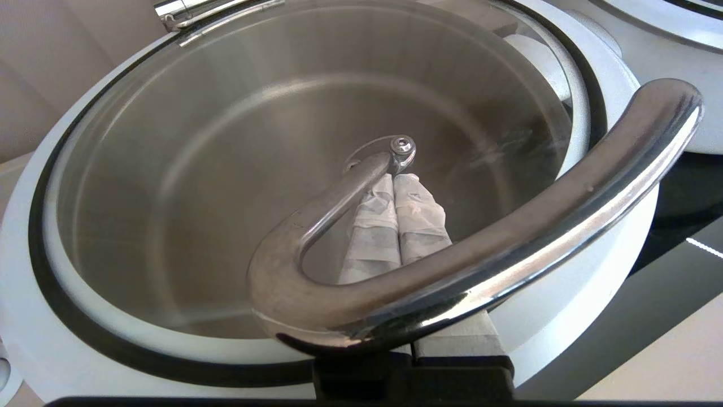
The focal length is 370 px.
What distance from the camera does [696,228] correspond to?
32.0cm

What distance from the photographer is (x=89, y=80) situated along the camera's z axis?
37.2cm

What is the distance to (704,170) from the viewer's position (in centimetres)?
34.5

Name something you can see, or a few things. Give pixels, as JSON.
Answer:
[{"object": "lid", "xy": [169, 170]}, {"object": "handle", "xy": [508, 226]}]

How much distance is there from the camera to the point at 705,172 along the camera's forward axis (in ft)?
1.13
